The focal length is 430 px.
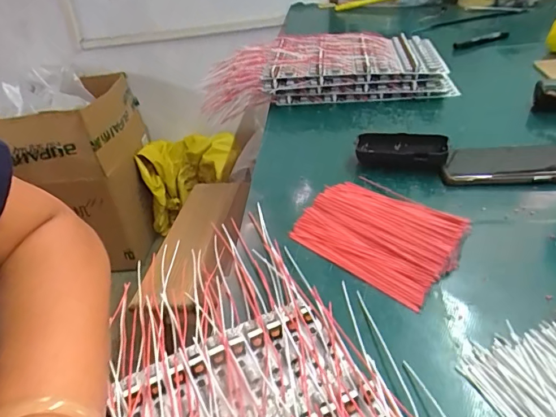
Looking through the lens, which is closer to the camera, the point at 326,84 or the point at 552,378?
the point at 552,378

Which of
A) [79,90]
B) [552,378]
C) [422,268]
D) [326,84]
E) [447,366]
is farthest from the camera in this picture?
[79,90]

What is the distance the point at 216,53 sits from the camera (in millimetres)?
1258

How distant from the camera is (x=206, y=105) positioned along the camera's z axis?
0.831 metres

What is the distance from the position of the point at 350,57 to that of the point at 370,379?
0.552 meters

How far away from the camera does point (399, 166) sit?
52.1 centimetres

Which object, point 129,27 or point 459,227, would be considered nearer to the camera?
point 459,227

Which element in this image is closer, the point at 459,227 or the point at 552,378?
the point at 552,378

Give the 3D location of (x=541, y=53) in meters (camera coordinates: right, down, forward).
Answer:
(0.509, -0.300, 0.840)

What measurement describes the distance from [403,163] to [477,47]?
1.555 ft

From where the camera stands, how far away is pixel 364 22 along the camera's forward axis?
1131 mm

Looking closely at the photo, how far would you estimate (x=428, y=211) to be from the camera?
0.425 meters

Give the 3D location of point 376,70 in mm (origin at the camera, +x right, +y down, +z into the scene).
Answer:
(153, -214, 674)

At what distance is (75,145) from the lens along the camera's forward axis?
4.106 ft

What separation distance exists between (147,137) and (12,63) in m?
0.488

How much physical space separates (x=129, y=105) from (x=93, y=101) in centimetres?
12.4

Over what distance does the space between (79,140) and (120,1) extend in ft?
1.581

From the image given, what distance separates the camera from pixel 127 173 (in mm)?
1410

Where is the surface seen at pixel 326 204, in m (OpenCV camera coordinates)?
(0.050, -0.004, 0.451)

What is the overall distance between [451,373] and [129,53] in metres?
1.436

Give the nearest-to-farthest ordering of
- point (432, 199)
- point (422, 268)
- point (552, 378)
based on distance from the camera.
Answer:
point (552, 378), point (422, 268), point (432, 199)

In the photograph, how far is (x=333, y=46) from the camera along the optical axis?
752 millimetres

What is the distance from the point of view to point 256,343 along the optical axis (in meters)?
0.319
